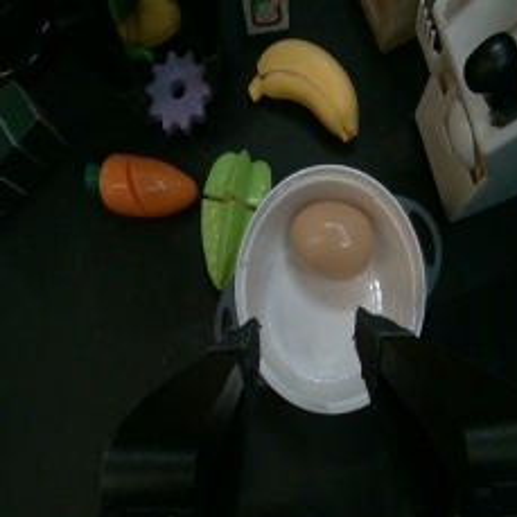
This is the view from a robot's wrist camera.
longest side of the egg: 5.6 centimetres
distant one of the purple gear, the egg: The purple gear
